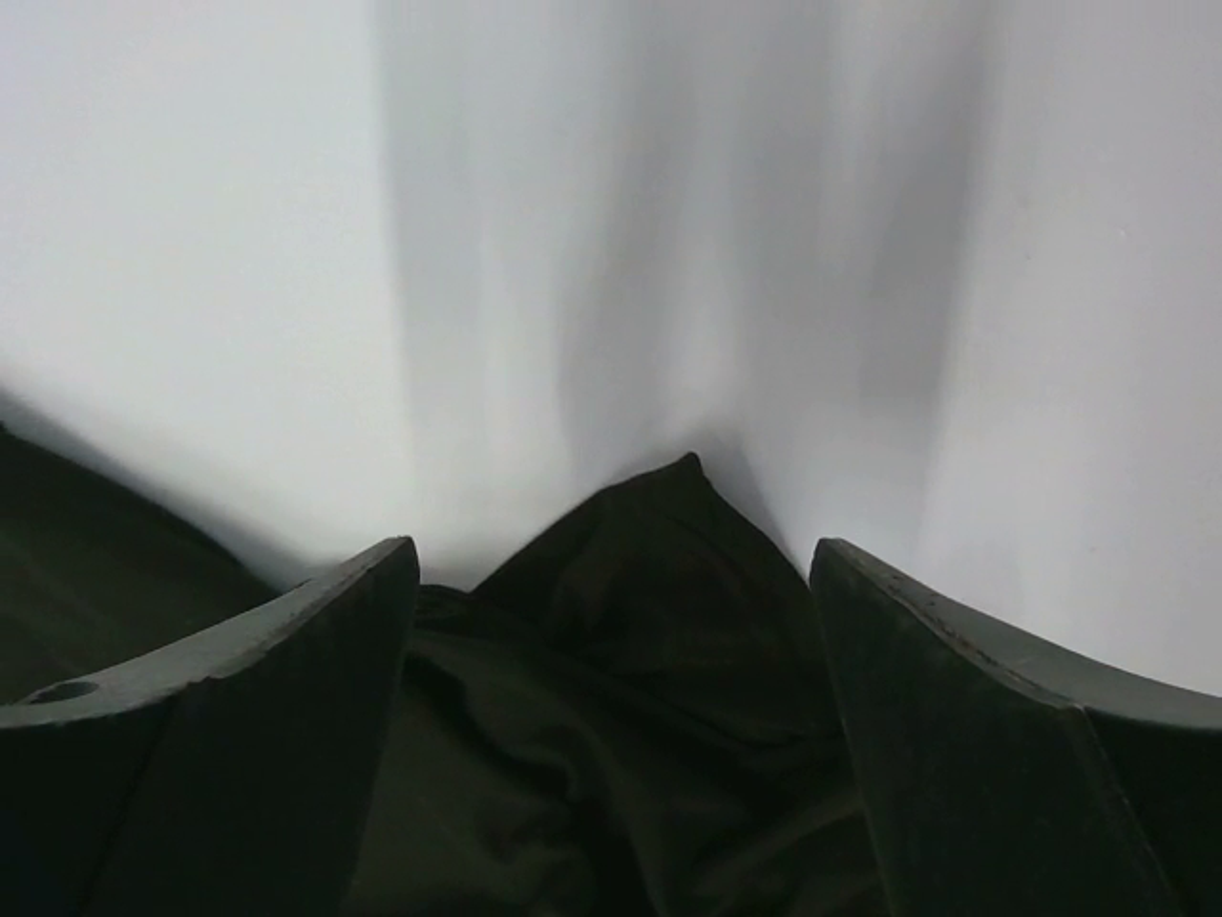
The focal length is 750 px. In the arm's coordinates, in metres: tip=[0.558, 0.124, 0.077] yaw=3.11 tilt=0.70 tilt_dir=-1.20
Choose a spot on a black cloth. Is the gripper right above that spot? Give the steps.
Black cloth: pixel (617, 740)
Where the gripper would land: (672, 485)
Gap right in the image ≈ -0.011 m
Gap up in the image ≈ -0.067 m
Image right, in the arm's axes = (cos(yaw), sin(yaw)) = (cos(3.11), sin(3.11)) = (-1.000, 0.032)
Image up, in the arm's axes = (-sin(yaw), cos(yaw)) = (-0.032, -1.000)
Move = gap right · image right + gap up · image up = -0.011 · (-1.000, 0.032) + (-0.067) · (-0.032, -1.000) = (0.013, 0.067) m
Goal = tip + move = (0.558, 0.124) + (0.013, 0.067) = (0.571, 0.191) m
Length of the move = √(0.013² + 0.067²) = 0.068 m
Lined up (within 0.02 m)? 0.068 ≥ 0.02, so no
